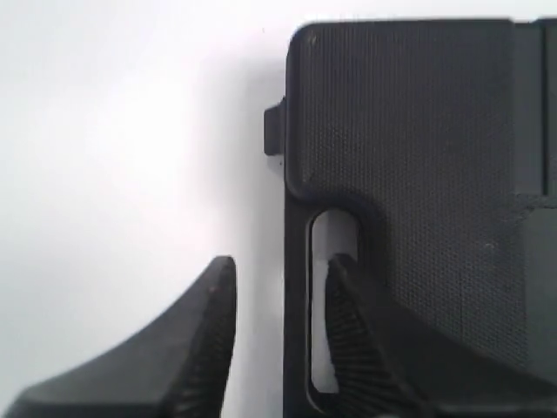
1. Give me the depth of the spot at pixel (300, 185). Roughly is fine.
0.20 meters
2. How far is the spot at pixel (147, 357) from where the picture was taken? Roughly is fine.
0.07 meters
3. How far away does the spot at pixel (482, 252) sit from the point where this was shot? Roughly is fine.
0.19 meters
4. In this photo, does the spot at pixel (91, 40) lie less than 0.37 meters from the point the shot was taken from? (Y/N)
Y
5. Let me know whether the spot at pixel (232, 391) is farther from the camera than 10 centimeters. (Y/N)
Y
